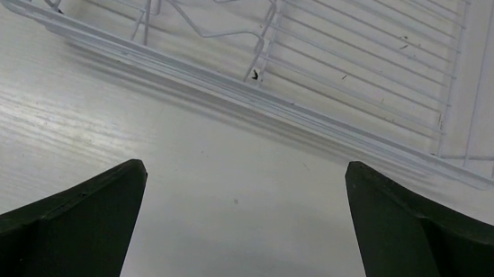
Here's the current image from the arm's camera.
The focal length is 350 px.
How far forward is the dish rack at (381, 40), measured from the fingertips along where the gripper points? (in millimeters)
222
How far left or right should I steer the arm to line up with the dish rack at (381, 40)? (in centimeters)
right: 13.2
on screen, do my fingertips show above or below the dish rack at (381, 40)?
below
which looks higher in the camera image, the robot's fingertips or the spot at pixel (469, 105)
the spot at pixel (469, 105)
